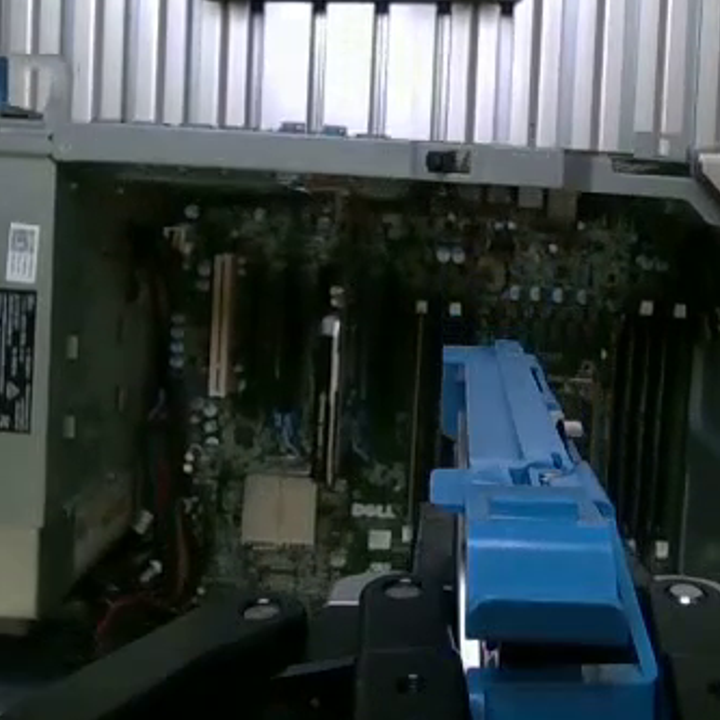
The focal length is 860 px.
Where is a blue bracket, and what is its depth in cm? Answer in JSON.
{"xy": [552, 584], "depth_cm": 10.9}
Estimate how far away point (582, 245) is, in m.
0.53
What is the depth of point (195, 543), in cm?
52.8
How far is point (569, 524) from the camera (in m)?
0.12
